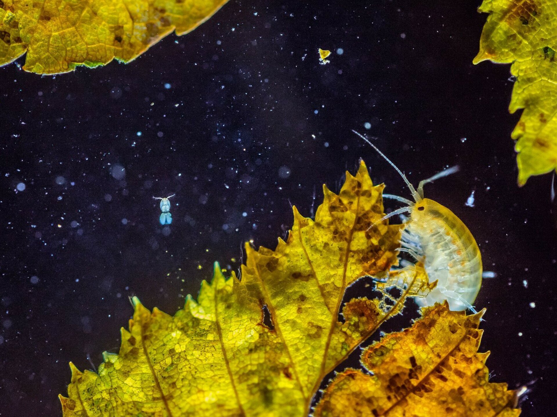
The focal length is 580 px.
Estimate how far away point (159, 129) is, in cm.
3.8
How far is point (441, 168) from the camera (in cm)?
3.9
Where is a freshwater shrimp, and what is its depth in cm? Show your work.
Location: (439, 245)
Edges: (354, 130), (472, 310)
Apparent size = √((472 - 354)² + (310 - 130)²) = 215 px
Real size ≈ 1.5 cm
Depth = focal length · real size / apparent size = 580 · 1.5 / 215 = 4.0 cm
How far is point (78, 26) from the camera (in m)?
0.031
